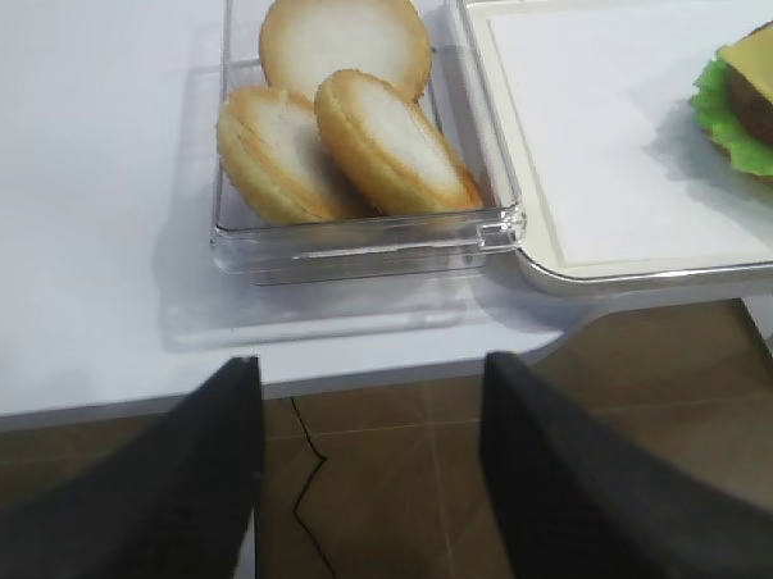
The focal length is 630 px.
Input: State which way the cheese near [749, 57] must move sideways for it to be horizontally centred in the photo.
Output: Left.
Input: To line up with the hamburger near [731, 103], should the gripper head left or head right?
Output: Right.
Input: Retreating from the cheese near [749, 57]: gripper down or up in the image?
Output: Down.
